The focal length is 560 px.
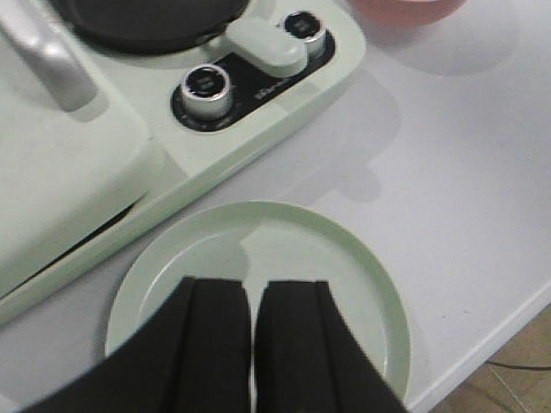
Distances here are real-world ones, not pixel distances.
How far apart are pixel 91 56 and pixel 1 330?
196 mm

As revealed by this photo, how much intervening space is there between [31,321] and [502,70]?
1.349ft

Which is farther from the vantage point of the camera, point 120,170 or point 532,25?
point 532,25

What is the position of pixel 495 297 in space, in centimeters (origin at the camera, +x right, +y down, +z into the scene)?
(14.5, 6.0, 38.3)

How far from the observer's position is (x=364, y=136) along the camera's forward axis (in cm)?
44.4

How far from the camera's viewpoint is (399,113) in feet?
1.494

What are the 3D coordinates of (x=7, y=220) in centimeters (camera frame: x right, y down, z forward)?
(-14.0, 0.7, 29.4)

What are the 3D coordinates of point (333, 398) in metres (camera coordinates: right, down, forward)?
(0.008, 0.027, 0.079)

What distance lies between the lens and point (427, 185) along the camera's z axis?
42.3 cm

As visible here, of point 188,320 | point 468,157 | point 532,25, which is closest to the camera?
point 188,320

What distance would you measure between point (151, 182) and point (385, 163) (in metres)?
0.189

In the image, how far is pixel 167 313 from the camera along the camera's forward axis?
100 mm

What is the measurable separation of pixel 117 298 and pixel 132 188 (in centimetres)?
8.0

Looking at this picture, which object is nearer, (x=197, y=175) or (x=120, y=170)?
(x=120, y=170)

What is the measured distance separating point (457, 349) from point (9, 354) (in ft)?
0.931

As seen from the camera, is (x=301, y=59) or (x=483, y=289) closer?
(x=301, y=59)

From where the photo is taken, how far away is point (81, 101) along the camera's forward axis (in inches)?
12.27

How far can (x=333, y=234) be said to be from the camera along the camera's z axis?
38.4cm

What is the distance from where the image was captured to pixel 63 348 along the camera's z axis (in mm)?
361

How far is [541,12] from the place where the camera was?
0.511 metres

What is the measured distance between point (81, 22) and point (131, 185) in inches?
6.32

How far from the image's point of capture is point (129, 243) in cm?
39.3

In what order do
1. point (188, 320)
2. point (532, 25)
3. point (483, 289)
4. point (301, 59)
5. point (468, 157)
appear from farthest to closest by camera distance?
point (532, 25), point (468, 157), point (483, 289), point (301, 59), point (188, 320)
